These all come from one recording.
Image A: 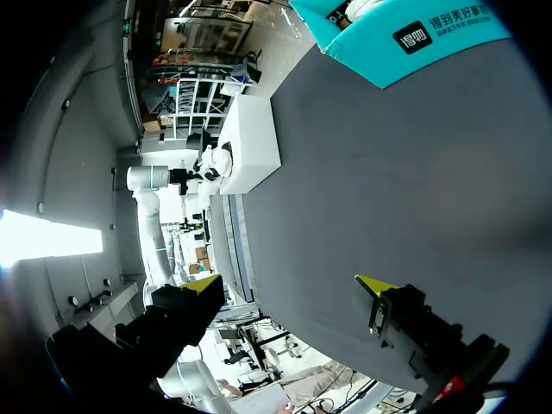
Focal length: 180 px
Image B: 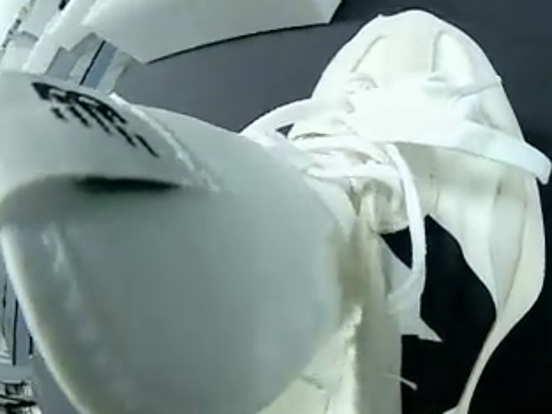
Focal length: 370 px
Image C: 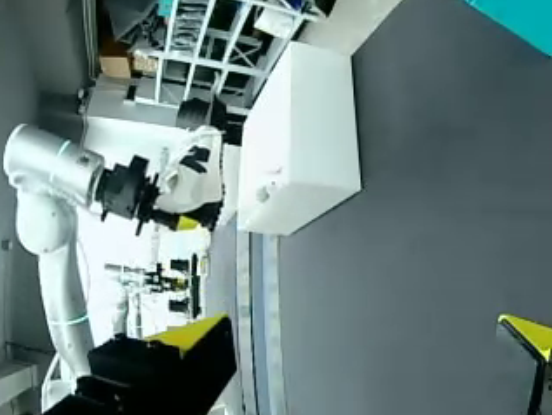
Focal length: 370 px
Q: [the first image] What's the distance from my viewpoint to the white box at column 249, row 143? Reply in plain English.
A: The camera is separated from the white box at column 249, row 143 by 0.54 m.
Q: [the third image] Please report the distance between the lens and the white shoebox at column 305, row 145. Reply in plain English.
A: Looking through the camera, the white shoebox at column 305, row 145 is about 0.62 m away.
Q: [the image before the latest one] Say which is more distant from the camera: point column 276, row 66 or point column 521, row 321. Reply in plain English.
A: Comparing point column 276, row 66 with point column 521, row 321, the object at greater depth is point column 276, row 66.
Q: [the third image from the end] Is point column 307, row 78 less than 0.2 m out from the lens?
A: no
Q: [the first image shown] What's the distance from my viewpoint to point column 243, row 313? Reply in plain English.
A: In camera coordinates, point column 243, row 313 has a depth of 2.02 m.
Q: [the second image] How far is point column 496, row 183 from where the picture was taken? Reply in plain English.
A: Looking through the camera, point column 496, row 183 is about 0.12 m away.
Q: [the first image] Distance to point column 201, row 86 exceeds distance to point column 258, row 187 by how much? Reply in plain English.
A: The camera's distance to point column 201, row 86 is greater than its distance to point column 258, row 187 by 2.10 m.
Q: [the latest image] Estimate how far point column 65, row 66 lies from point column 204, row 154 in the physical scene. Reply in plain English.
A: The distance separating point column 204, row 154 and point column 65, row 66 is roughly 4.64 m.
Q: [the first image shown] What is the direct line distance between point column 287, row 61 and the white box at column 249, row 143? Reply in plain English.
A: The direct distance between point column 287, row 61 and the white box at column 249, row 143 works out to 2.16 m.
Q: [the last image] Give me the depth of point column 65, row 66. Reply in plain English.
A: Measured from the camera, point column 65, row 66 is 4.05 m away.
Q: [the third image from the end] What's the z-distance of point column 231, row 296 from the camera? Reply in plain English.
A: The distance from the camera to point column 231, row 296 is 2.52 m.
